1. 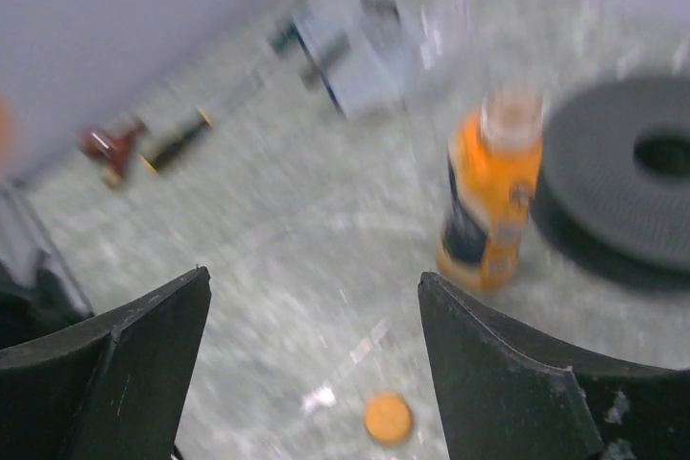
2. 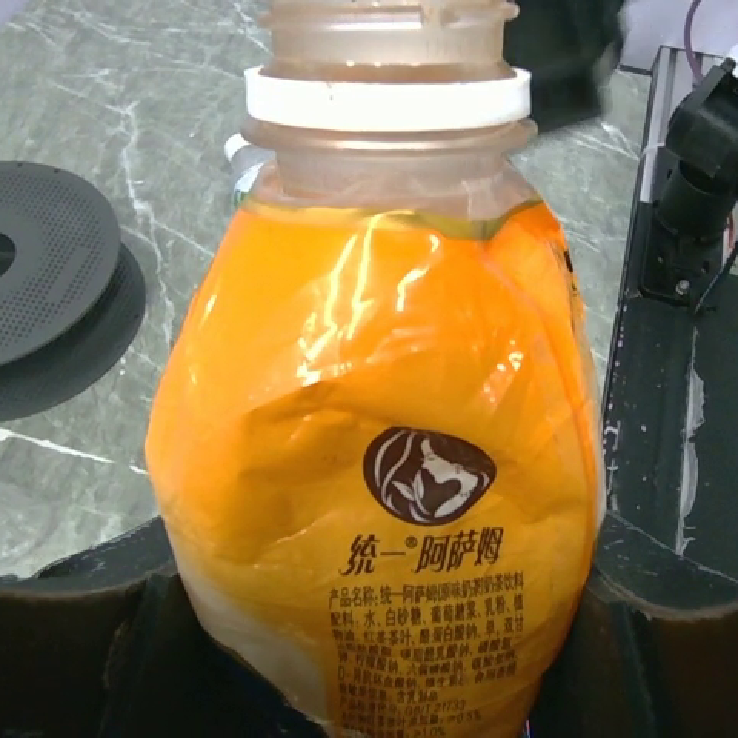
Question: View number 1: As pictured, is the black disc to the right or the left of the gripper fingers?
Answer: right

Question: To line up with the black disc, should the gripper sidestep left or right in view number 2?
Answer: left

